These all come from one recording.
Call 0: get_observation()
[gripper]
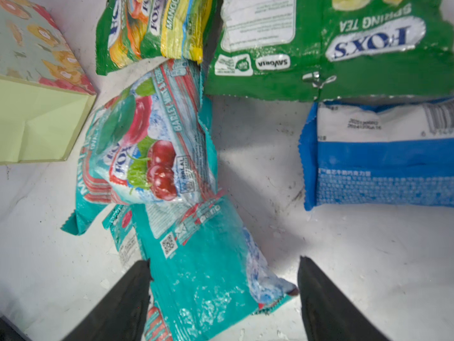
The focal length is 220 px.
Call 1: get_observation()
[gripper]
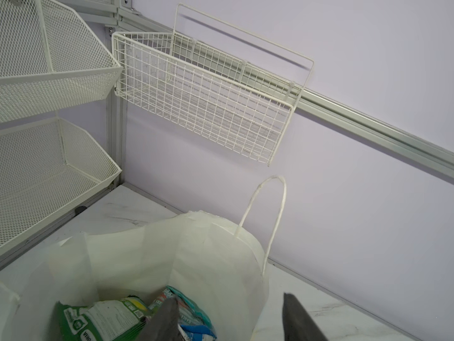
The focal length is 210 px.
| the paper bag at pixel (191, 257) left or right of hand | left |
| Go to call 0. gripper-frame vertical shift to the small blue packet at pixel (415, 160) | up 3.5 centimetres |
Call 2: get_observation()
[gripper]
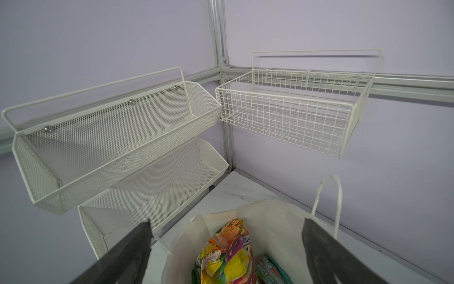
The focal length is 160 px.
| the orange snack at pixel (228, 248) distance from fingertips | 19.5 centimetres |
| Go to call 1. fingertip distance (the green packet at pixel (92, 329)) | 22.1 centimetres |
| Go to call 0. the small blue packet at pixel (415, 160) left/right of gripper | right |
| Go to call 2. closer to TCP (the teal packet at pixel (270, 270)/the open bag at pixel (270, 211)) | the open bag |
